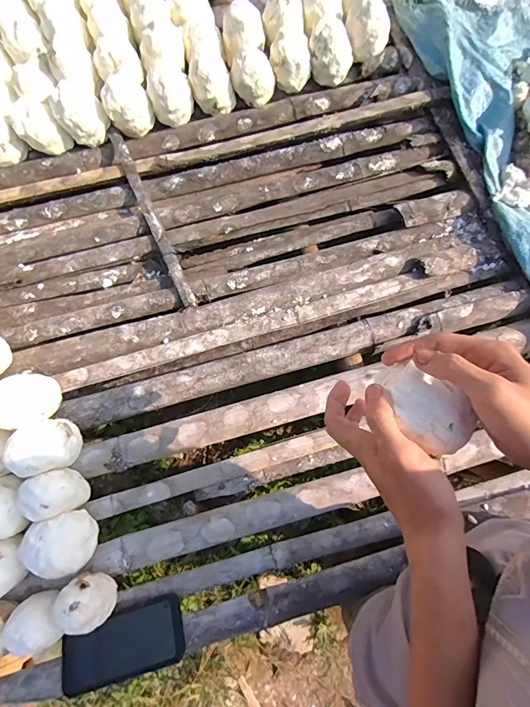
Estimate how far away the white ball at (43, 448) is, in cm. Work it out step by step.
Edges: (3, 458), (82, 437)
Physical size ≈ 11.9 cm
Size in pixels = √((82 - 3)² + (458 - 437)²) = 82 px
Focal length ≈ 380 px
Distance = focal length · physical size / size in pixels = 380 · 11.9 / 82 = 55.1 cm
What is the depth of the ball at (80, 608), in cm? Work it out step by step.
Edges: (52, 605), (116, 605)
Physical size ≈ 8.7 cm
Size in pixels = 116 - 52 = 64 px
Distance = focal length · physical size / size in pixels = 380 · 8.7 / 64 = 51.7 cm
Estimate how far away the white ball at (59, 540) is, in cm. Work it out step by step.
Edges: (20, 544), (97, 544)
Physical size ≈ 11.0 cm
Size in pixels = 97 - 20 = 77 px
Distance = focal length · physical size / size in pixels = 380 · 11.0 / 77 = 54.3 cm
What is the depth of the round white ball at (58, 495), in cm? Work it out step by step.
Edges: (18, 506), (87, 481)
Physical size ≈ 10.7 cm
Size in pixels = √((87 - 18)² + (506 - 481)²) = 73 px
Distance = focal length · physical size / size in pixels = 380 · 10.7 / 73 = 55.7 cm
